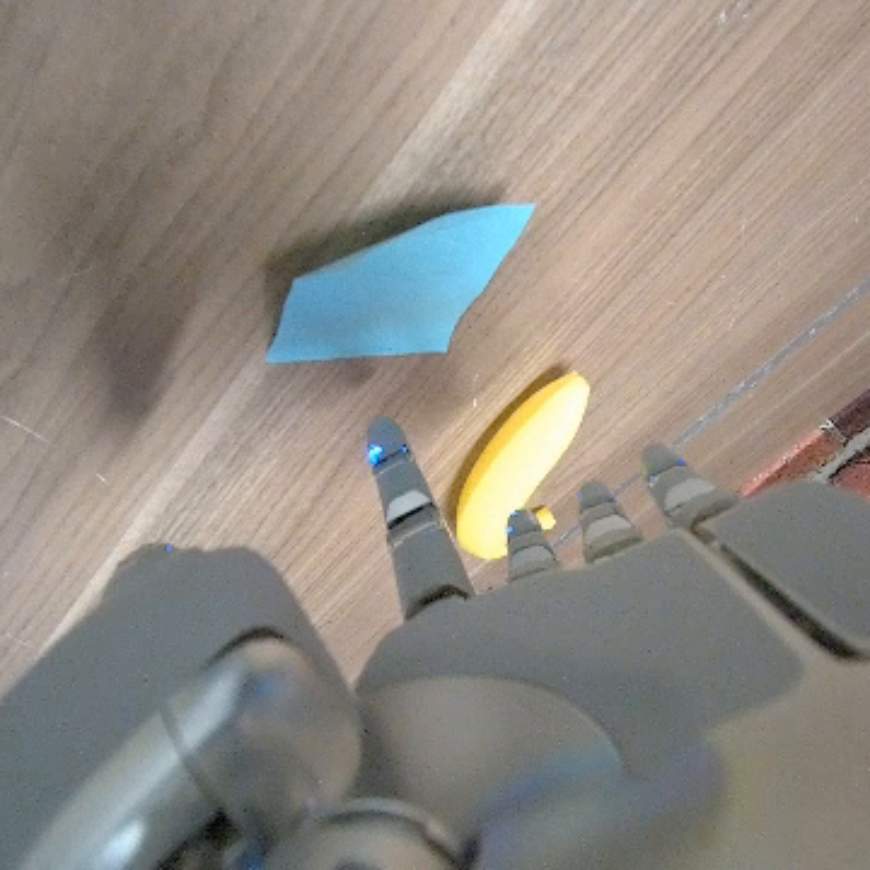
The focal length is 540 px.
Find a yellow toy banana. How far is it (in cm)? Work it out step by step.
Location: (523, 455)
Edges: (483, 440), (546, 477)
Size in pixels = sqrt((546 - 483)**2 + (477 - 440)**2) = 73 px
Physical size ~ 4.2 cm
Depth = focal length * physical size / size in pixels = 540 * 4.2 / 73 = 31.1 cm
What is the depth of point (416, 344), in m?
0.23
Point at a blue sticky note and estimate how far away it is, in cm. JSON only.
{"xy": [397, 286], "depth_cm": 19.4}
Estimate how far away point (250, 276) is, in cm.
17.1
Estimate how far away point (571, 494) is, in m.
0.42
